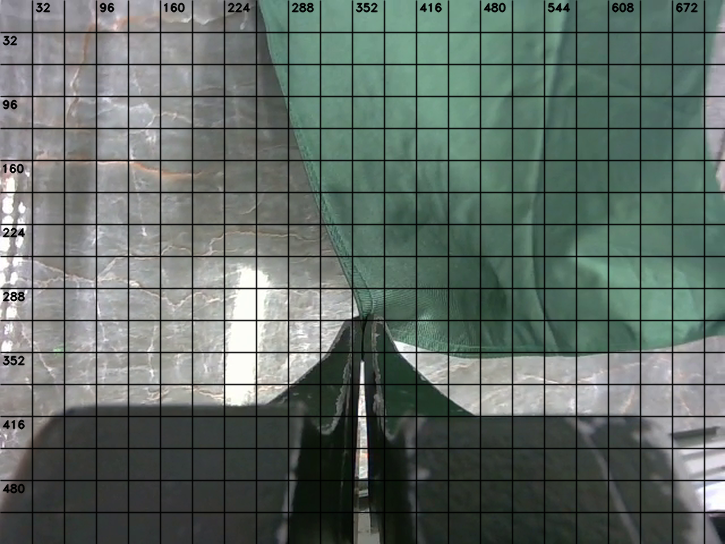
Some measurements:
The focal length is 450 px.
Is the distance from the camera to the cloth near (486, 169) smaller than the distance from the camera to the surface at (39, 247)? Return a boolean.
false
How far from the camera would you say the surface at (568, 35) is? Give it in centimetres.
33
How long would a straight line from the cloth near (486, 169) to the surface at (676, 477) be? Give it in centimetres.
30
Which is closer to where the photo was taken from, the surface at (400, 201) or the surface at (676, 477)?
surface at (676, 477)
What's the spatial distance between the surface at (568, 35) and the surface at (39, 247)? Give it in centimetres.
37
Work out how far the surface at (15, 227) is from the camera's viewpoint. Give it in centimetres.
20
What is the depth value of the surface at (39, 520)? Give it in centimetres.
3
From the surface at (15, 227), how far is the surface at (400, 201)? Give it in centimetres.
20
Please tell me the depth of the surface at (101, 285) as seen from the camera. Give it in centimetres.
22
